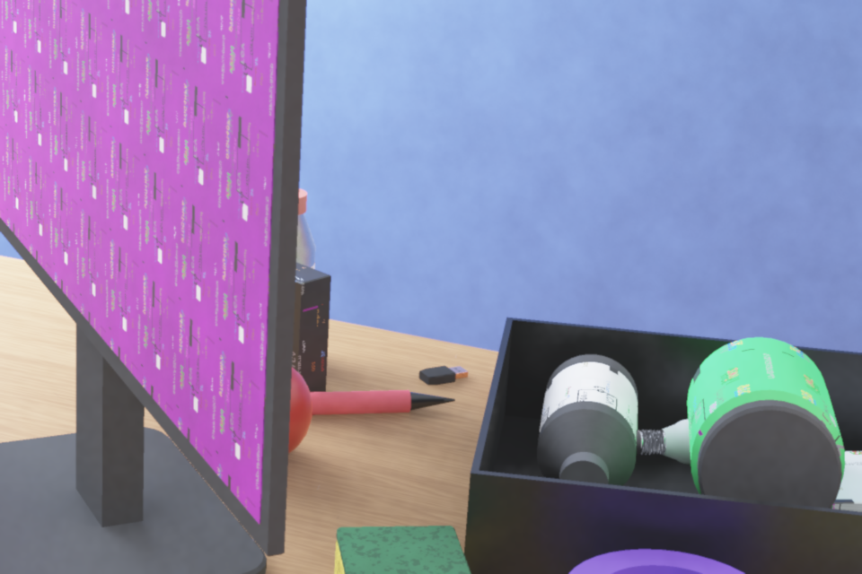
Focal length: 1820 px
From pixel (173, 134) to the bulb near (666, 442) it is 0.485 meters.
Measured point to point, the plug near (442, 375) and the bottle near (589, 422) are 0.220 meters apart.
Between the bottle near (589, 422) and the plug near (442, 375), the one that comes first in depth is the bottle.
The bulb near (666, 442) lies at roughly 1.208 meters from the camera.
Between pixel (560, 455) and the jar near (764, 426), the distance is 0.144 meters.
